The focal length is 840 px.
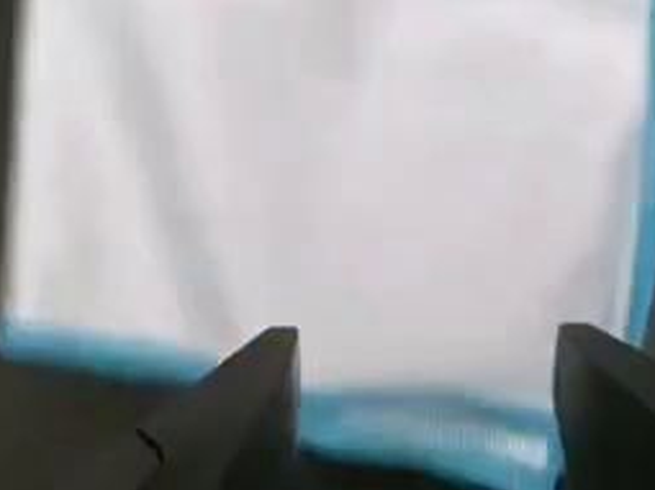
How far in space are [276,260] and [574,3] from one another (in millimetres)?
97

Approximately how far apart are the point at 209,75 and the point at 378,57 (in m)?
0.043

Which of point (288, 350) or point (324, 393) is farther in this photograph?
point (324, 393)

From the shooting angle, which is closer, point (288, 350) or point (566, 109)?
point (288, 350)

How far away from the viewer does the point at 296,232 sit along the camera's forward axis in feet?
0.656

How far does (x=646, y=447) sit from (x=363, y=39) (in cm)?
14.7

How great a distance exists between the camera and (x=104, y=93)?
213mm

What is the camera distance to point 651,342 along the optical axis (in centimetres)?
18.5

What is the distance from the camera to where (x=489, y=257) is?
0.193 m

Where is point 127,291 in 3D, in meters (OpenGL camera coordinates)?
(-0.048, -0.011, -0.203)

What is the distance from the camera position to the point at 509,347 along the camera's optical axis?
0.618 ft

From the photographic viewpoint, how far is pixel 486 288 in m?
0.192

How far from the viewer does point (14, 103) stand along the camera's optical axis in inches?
8.50

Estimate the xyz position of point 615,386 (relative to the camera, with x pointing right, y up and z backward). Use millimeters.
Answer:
(30, -15, -86)

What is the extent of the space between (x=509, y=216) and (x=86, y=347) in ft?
0.347

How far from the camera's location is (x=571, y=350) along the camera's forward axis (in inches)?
3.88

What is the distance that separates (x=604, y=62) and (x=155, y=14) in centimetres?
11.4

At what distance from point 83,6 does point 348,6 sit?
7.0cm

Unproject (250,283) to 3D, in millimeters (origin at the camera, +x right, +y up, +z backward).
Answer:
(-18, -9, -199)

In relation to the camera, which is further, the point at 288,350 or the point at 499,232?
the point at 499,232

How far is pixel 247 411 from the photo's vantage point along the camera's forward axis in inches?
3.10
